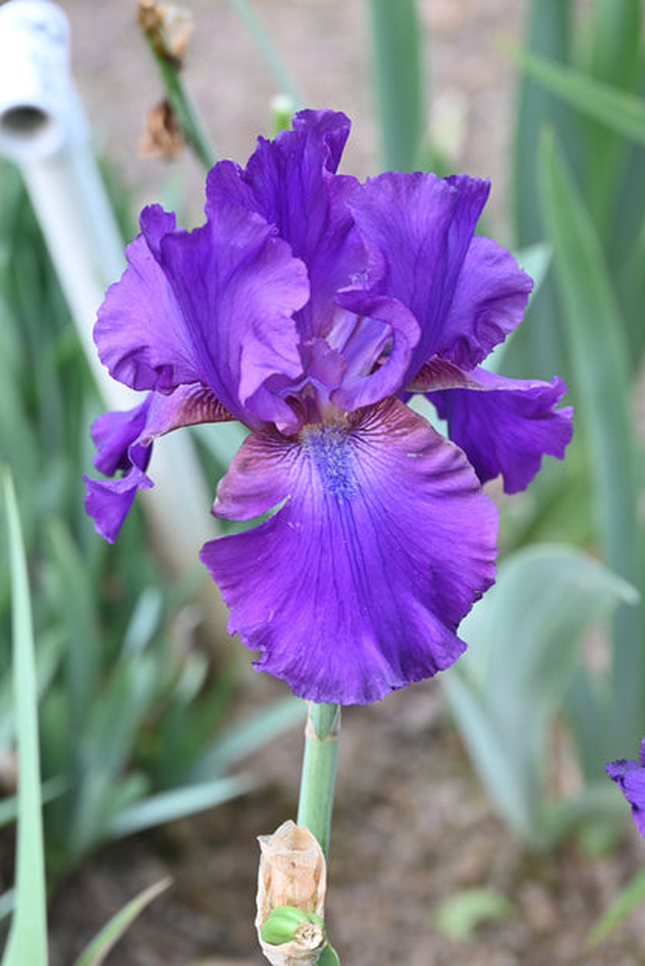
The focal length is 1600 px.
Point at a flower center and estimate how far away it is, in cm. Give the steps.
Pixel: (331, 458)
Opposite edges: (317, 424), (348, 496)
Size in pixels = √((348 - 317)² + (496 - 424)²) = 78 px
Real size ≈ 2.0 cm
Distance = focal length · real size / size in pixels = 1600 · 2.0 / 78 = 41.0 cm
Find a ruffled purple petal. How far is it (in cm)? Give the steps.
Pixel: (354, 552)
Opposite edges: (304, 695), (403, 407)
Size in pixels = √((403 - 304)² + (695 - 407)²) = 305 px
Real size ≈ 7.2 cm
Distance = focal length · real size / size in pixels = 1600 · 7.2 / 305 = 37.8 cm
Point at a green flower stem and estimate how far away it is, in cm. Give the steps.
Pixel: (320, 771)
Opposite edges: (323, 704), (324, 855)
Size in pixels = √((324 - 323)² + (855 - 704)²) = 151 px
Real size ≈ 3.7 cm
Distance = focal length · real size / size in pixels = 1600 · 3.7 / 151 = 39.2 cm
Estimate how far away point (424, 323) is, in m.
0.395
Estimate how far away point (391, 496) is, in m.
0.386
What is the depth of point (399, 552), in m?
0.380
